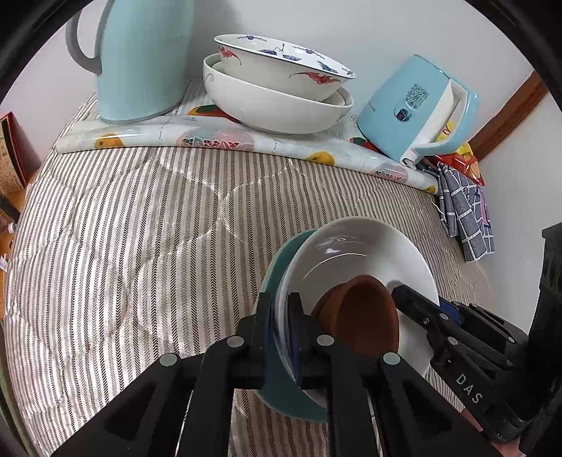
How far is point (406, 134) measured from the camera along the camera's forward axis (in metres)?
0.268

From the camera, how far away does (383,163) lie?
0.266m

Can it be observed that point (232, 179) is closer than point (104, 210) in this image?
No

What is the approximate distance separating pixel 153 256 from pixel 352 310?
150 mm

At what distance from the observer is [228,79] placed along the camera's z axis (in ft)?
0.502

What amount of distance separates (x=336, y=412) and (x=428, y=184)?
39.7cm

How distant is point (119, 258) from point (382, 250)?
0.669 ft

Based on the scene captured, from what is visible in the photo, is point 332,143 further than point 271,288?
Yes

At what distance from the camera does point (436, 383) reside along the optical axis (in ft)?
0.598

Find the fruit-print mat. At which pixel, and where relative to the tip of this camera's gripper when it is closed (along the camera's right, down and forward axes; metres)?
(211, 135), offset (-0.067, -0.146, 0.063)

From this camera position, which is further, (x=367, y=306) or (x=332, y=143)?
(x=332, y=143)

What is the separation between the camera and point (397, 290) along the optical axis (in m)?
0.141

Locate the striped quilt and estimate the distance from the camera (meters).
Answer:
(123, 246), 0.144 meters

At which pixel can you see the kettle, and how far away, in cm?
(418, 113), 23.4 cm

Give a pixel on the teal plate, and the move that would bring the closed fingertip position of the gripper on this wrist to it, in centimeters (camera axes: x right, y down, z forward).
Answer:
[281, 390], offset (0.3, 5.2, -2.3)

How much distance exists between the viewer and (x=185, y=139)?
7.35 inches

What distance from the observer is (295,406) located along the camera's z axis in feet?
0.343

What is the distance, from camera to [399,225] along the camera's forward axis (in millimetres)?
263

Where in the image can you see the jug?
(144, 56)

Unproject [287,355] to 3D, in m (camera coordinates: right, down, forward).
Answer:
(0.004, 0.050, 0.089)

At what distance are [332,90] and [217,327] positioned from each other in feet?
0.852

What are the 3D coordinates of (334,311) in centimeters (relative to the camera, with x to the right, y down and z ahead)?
(2.8, 3.3, 10.1)
